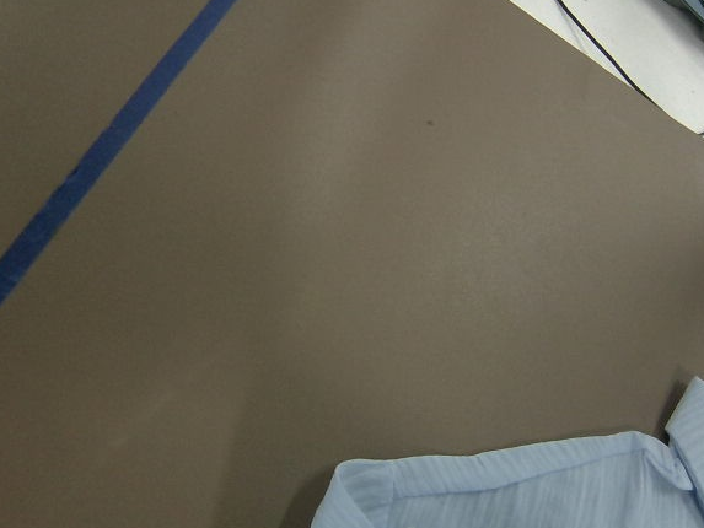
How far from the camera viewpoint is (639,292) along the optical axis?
321 mm

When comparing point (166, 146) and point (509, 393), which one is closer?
point (166, 146)

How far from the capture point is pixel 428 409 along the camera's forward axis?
0.835ft

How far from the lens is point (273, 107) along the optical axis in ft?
0.897

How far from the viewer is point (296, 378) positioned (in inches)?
9.39

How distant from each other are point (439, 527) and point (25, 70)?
256 mm

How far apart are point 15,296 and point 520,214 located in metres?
0.238

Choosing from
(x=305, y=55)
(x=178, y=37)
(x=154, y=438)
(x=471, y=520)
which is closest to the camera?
(x=154, y=438)

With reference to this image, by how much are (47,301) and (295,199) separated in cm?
10.9

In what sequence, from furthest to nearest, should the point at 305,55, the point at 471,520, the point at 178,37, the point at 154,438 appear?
the point at 305,55
the point at 178,37
the point at 471,520
the point at 154,438

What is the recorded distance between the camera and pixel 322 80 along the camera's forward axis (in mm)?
288

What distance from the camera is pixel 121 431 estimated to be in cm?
21.0

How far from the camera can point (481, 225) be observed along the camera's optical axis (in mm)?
296

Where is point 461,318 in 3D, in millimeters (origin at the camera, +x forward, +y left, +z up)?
(275, -53, -26)

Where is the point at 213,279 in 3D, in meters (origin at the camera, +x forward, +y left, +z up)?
(0.238, 0.058, -0.006)

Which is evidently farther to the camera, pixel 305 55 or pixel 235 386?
pixel 305 55

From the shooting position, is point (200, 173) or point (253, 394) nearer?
point (253, 394)

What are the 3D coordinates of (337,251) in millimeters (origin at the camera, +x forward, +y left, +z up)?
(262, 7, 6)

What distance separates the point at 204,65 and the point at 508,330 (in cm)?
19.3

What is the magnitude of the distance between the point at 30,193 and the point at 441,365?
18.6 centimetres

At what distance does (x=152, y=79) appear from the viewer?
25.6cm

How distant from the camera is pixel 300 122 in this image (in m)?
0.276

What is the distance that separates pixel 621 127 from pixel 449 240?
159 mm
